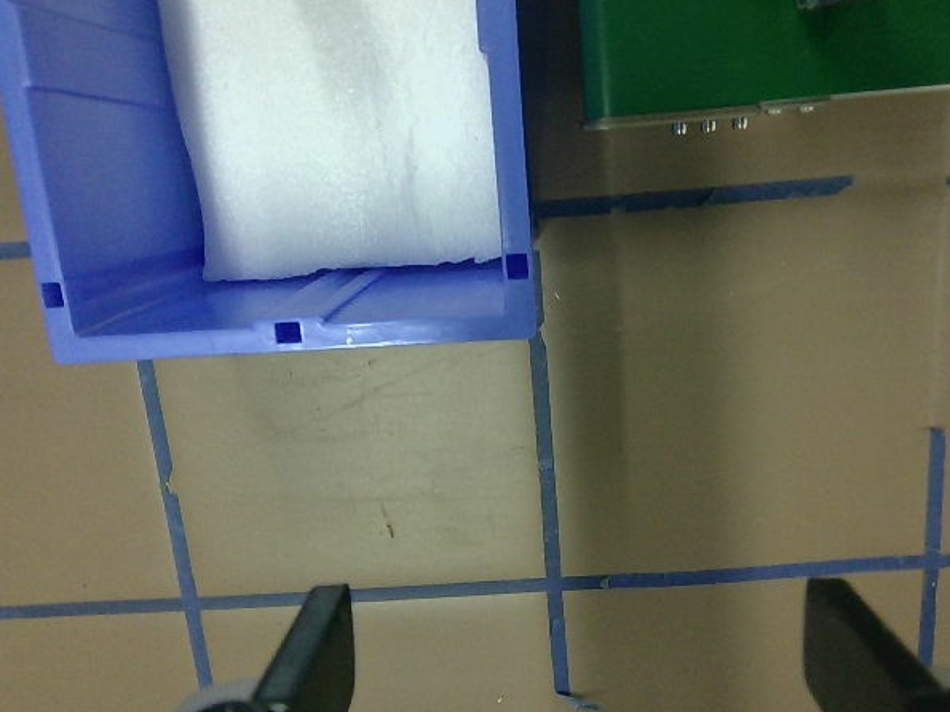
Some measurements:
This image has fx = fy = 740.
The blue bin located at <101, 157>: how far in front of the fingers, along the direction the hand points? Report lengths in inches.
About 7 in.
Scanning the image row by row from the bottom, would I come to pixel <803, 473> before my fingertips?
No.
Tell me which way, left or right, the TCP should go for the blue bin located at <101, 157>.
Left, no doubt.
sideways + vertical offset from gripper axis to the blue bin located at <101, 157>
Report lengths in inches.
Shift 8 in to the left and 5 in up.
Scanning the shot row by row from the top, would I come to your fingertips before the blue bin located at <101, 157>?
No.
